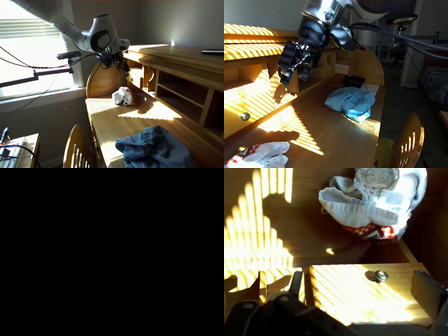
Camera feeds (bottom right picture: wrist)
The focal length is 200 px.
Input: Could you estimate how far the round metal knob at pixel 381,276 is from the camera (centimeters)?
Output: 31.8
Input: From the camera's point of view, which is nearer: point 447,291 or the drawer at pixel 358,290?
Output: point 447,291
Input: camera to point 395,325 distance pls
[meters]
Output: 0.097
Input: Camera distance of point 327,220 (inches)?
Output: 18.4
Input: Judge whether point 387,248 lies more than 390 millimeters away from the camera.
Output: Yes.
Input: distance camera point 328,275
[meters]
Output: 0.317
